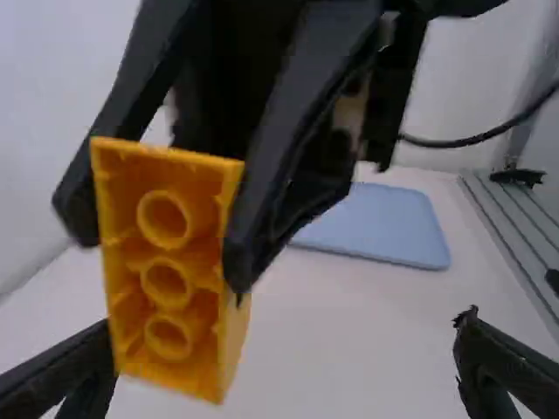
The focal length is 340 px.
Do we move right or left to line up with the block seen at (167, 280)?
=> I'm going with left.
